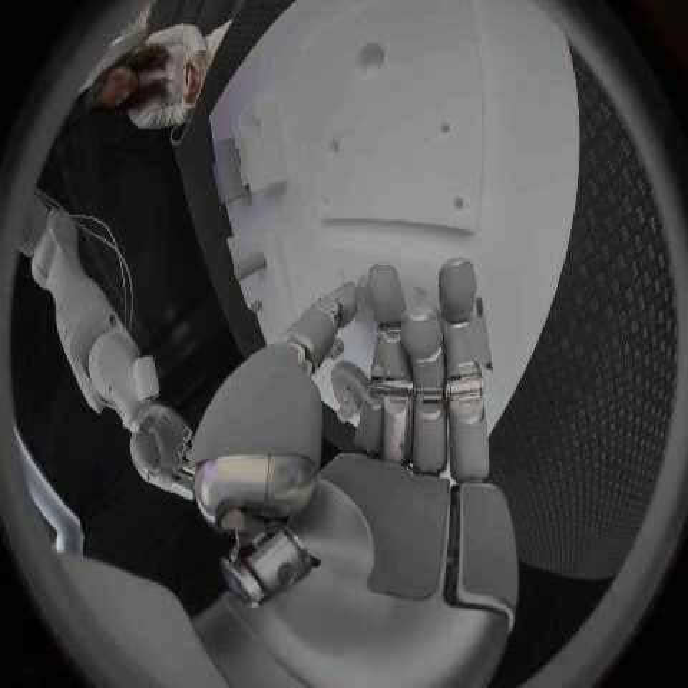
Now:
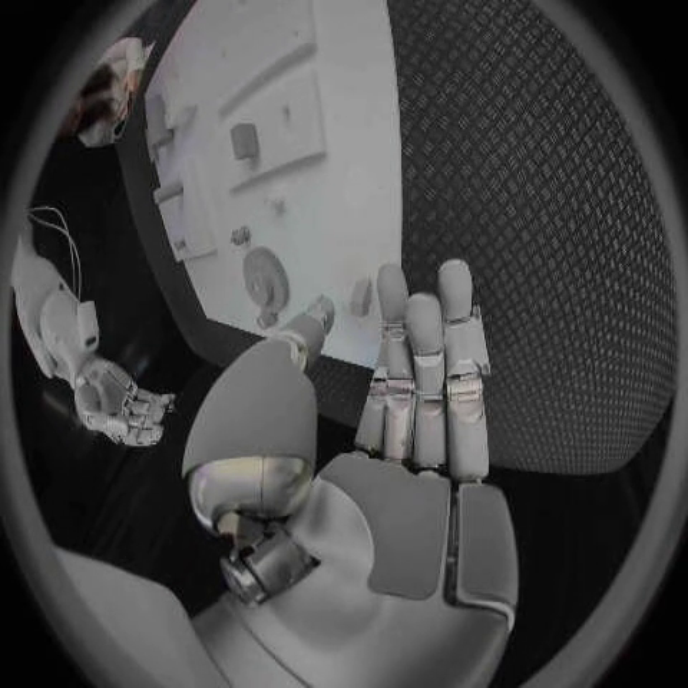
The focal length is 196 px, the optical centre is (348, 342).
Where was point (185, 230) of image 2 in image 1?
[262, 296]
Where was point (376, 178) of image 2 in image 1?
[491, 387]
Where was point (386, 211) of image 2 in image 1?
[489, 410]
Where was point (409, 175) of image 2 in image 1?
[519, 402]
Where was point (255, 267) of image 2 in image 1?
[347, 381]
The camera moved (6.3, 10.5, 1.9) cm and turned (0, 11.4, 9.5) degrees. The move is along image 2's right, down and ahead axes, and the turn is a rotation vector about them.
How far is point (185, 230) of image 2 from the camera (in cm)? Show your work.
Same point in image 1: (262, 296)
Lens distortion: too large to triangulate
Depth by eye ≈ 21.0 cm
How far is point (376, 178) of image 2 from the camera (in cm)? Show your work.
Same point in image 1: (491, 387)
Lens distortion: too large to triangulate
Depth by eye ≈ 12.1 cm
